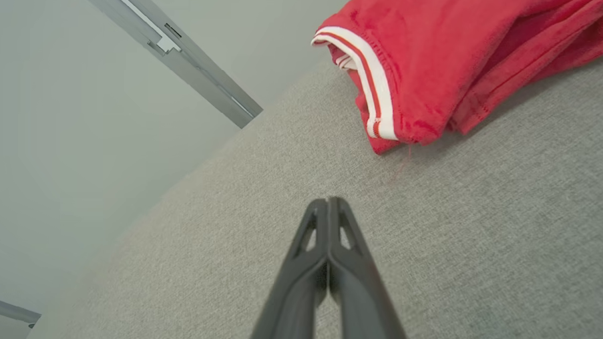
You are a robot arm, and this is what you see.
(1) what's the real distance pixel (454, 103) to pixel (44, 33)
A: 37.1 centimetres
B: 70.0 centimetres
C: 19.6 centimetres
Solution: B
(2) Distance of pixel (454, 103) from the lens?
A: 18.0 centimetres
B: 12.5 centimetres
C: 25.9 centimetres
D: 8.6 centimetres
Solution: A
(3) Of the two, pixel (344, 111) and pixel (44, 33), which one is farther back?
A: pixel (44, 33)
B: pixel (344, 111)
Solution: A
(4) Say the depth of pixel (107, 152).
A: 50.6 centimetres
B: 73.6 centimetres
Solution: B
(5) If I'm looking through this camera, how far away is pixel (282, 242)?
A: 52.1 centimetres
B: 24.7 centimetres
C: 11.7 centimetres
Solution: B
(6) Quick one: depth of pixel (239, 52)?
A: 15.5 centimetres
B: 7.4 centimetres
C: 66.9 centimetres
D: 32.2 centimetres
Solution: C
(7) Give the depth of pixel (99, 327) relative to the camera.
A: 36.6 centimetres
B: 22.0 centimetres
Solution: A
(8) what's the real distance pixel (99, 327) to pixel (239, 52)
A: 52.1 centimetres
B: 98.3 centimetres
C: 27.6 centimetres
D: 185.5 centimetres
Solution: A
